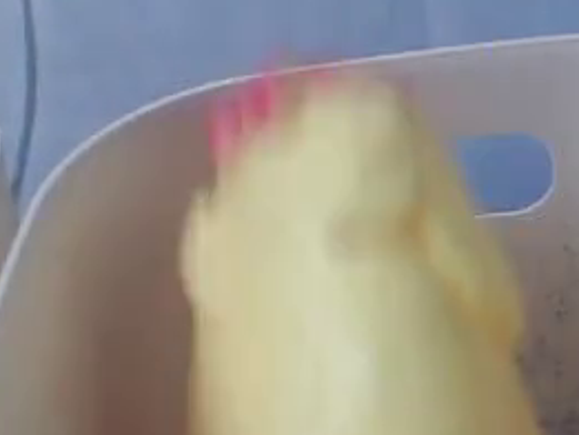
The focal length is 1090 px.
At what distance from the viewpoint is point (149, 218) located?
11.37 inches

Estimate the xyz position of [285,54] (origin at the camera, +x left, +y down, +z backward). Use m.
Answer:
(0.002, -0.073, -0.496)

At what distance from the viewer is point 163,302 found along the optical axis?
29.4cm

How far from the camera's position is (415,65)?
299mm

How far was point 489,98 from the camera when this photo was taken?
299mm

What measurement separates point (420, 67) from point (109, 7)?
0.236 m

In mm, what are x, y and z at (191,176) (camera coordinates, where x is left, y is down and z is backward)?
(26, -11, -297)

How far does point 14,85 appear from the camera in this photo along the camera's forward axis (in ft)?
1.757

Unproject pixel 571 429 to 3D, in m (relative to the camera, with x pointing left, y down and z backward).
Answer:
(-0.093, 0.070, -0.353)

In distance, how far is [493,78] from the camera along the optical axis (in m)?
0.298

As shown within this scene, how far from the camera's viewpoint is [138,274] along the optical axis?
286mm

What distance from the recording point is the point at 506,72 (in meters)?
0.297

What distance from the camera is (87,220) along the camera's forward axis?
0.878 ft

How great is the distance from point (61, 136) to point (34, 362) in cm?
33.0
